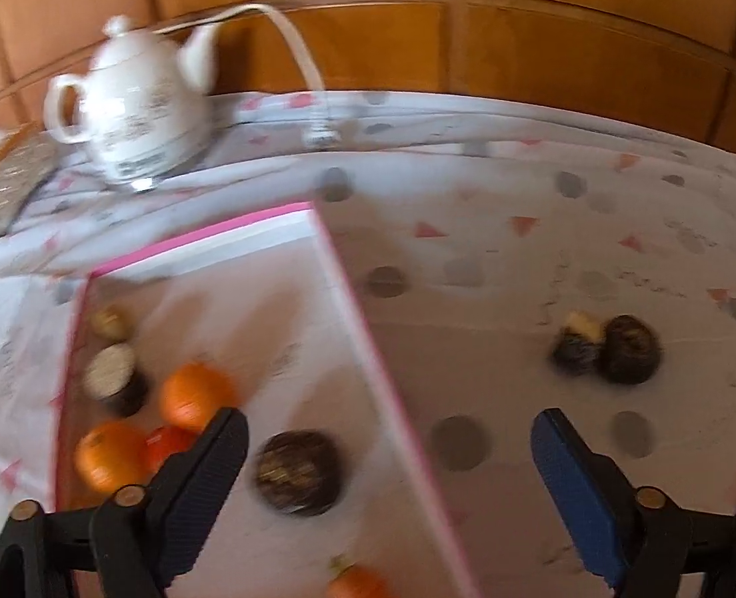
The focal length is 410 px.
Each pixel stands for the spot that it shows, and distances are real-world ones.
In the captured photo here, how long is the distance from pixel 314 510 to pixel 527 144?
35.0 cm

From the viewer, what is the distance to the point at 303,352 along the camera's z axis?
0.24 metres

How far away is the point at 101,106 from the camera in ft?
1.08

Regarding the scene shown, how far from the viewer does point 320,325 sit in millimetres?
250

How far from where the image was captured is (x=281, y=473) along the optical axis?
0.544 feet

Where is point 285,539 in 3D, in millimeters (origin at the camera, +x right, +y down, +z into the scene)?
(-40, 112, 165)

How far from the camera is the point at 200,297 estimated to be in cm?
27.4

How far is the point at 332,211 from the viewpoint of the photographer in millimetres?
330

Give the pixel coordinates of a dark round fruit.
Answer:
(299, 472)

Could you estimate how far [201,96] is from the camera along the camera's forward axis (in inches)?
15.53

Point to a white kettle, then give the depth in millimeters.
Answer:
(139, 121), 346 millimeters

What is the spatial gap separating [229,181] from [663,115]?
1.758 feet

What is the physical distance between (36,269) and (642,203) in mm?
622

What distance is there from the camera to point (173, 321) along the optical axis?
0.857 feet

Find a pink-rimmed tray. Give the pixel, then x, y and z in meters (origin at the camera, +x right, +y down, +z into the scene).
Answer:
(393,394), at (0.011, 0.044, 0.184)

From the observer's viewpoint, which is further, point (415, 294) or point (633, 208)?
point (633, 208)

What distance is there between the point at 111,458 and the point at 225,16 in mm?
485

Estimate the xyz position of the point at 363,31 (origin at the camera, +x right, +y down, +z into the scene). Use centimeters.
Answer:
(-0.9, -31.3, 40.6)

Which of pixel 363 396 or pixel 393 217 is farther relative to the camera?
pixel 393 217

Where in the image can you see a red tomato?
(169, 444)

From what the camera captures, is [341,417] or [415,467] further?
[341,417]
